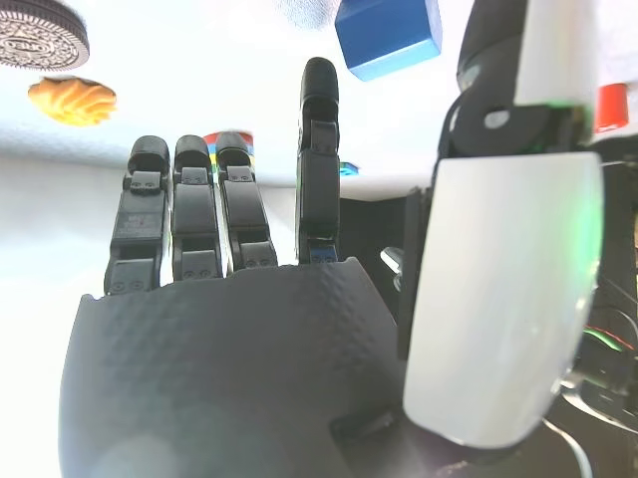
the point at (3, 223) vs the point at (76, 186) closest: the point at (3, 223)
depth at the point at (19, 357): 277 mm
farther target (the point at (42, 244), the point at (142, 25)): the point at (42, 244)
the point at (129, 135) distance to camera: 277 mm
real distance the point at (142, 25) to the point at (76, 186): 275 mm
